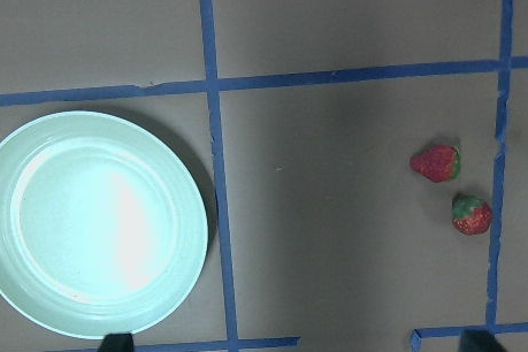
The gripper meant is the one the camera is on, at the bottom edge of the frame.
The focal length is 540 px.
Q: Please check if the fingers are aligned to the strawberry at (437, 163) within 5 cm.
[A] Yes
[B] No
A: [B]
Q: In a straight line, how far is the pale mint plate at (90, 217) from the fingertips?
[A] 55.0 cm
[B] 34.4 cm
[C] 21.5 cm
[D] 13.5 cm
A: [B]
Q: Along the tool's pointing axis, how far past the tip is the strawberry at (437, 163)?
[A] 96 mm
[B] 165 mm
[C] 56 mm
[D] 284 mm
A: [D]
